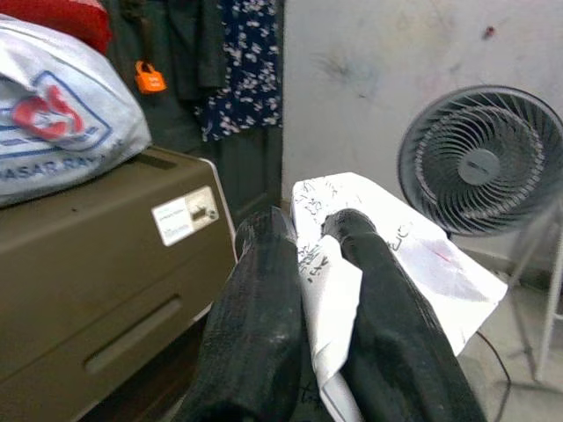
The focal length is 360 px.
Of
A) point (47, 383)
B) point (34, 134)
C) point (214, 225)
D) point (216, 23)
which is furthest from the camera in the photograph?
point (216, 23)

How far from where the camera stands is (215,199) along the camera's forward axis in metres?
0.534

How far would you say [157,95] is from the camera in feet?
3.361

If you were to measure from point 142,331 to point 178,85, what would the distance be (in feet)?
2.722

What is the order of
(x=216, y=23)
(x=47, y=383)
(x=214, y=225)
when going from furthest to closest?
(x=216, y=23), (x=214, y=225), (x=47, y=383)

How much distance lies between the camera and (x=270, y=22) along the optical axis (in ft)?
4.133

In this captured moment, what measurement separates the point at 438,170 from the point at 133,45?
2.613 feet

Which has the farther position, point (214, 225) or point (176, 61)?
point (176, 61)

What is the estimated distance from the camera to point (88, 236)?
0.389 metres

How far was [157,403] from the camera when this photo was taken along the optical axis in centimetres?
52.1

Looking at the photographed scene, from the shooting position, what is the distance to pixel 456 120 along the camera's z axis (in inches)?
24.57

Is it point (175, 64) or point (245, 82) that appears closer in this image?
point (175, 64)

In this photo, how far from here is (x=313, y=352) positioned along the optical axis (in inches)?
2.37

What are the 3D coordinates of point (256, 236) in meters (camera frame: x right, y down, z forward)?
(-0.005, 0.006, 0.077)

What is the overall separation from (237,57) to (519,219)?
38.12 inches

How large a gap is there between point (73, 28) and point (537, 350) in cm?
146.0

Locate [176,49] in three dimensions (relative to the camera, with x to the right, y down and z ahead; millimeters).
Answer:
(-295, -452, 1025)

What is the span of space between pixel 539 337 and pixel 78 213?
1393mm

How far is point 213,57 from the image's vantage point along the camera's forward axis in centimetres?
99.8

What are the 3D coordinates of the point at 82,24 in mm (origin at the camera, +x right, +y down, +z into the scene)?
(-304, -283, 552)

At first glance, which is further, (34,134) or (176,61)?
(176,61)

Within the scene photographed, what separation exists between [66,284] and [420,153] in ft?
1.932

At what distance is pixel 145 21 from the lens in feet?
2.885
